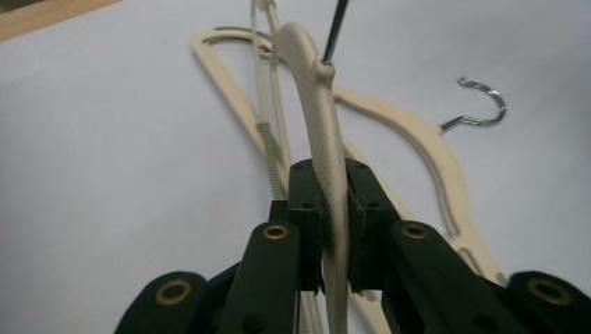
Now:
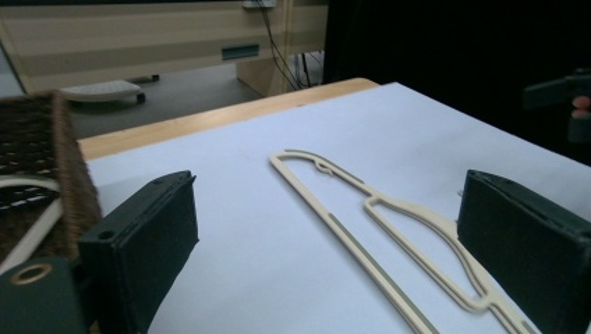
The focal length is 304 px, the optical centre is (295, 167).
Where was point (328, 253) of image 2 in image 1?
[248, 181]
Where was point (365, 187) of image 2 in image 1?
hidden
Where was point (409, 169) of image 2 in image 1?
[393, 45]
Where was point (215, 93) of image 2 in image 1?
out of view
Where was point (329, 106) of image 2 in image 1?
out of view
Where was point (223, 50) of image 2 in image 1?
out of view
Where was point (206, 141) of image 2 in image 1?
[112, 21]
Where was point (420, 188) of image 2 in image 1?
[402, 75]
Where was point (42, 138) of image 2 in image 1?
out of view
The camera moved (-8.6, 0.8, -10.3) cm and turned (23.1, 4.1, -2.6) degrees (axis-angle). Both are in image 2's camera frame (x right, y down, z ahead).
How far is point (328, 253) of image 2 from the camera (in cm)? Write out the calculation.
Same point in image 1: (248, 181)
Lens distortion: small
With the camera's turn undone = (248, 181) rotated by (-23.1, -4.1, 2.6) degrees = (215, 312)
Shift in x = 215 - 328 = -113 px
Pixels from centre = 215 - 295 = -80 px
Depth = (focal length * move right - pixels from centre * move ahead) / shift = (304 * (-8.6) - (-80) * (-10.3)) / (-113) = (-2614.4 - 824) / (-113) = -3438.4 / (-113) = 30.4 cm
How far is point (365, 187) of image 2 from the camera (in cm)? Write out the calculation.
Same point in image 1: hidden, so can't triangulate
Depth: about 38.7 cm
